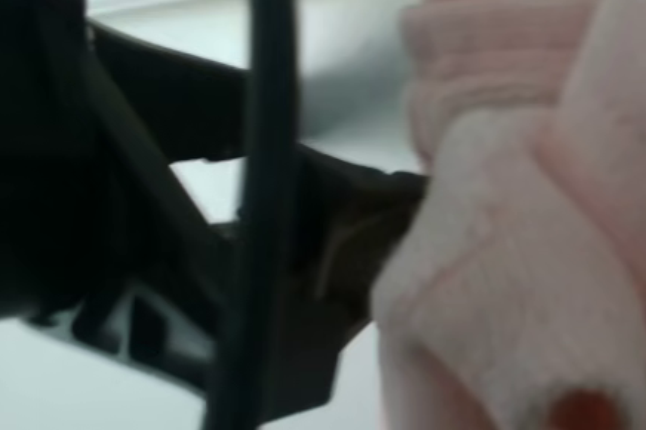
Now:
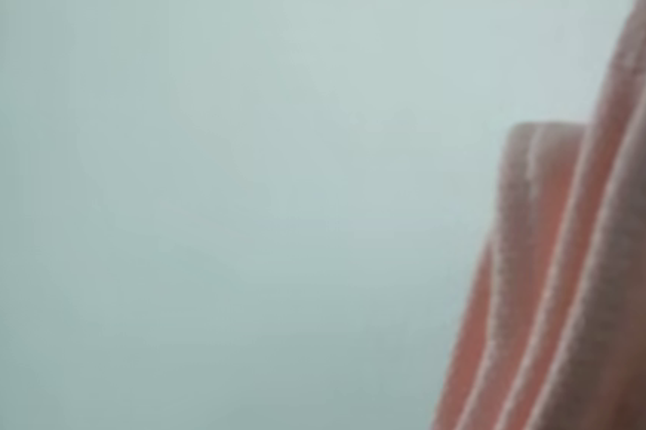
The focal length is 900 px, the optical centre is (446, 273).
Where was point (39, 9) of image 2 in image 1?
out of view
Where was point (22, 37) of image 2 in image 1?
out of view
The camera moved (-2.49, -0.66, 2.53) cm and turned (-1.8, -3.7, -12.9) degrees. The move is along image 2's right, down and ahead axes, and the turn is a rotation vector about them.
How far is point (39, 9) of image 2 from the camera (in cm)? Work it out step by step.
Match in image 1: out of view, so can't triangulate
Depth by eye ~ 49.7 cm
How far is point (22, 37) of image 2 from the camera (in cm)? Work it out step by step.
Match in image 1: out of view, so can't triangulate
Depth by eye ~ 52.0 cm
